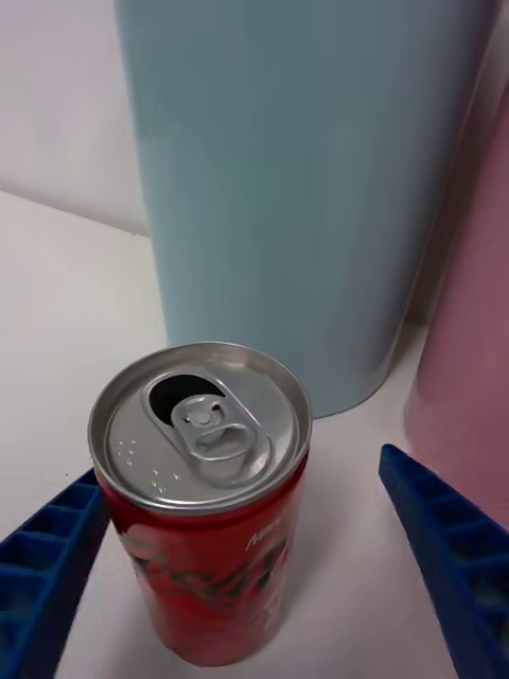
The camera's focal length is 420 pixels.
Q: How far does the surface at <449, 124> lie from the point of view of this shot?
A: 15.2 cm
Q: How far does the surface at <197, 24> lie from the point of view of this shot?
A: 12.7 cm
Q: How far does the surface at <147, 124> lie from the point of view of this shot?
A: 16.6 cm
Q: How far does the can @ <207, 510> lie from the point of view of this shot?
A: 8.1 cm
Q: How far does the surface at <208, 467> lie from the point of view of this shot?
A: 8.8 cm
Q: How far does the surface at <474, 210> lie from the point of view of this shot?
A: 15.5 cm
